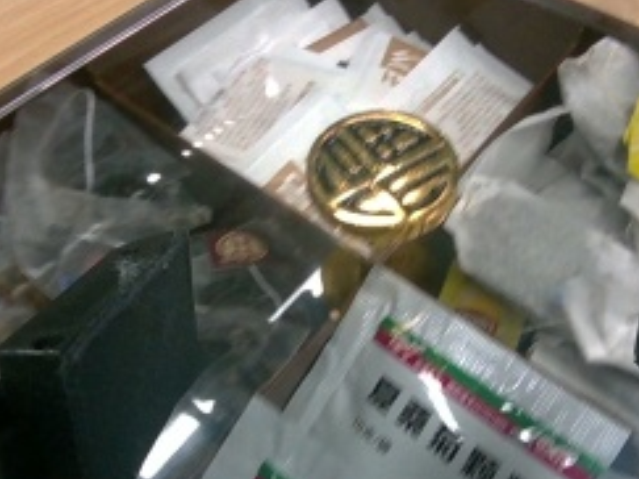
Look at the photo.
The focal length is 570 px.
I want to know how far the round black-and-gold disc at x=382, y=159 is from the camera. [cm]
Somewhere near 12.2 centimeters.

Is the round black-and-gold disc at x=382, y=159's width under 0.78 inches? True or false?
false

